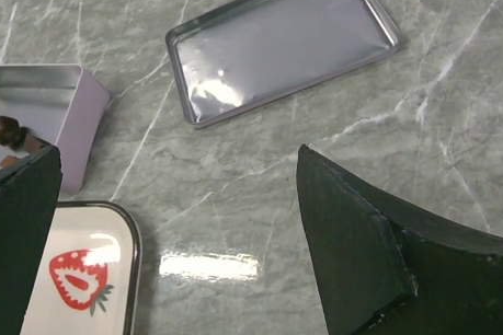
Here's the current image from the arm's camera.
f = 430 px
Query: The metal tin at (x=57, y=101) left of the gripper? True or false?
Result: True.
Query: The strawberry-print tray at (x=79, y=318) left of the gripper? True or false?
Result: True.
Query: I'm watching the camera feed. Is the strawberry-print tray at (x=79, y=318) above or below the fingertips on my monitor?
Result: Below.
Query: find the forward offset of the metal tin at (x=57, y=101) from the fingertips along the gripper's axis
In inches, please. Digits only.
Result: 8.5
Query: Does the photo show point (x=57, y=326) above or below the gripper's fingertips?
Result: Below.
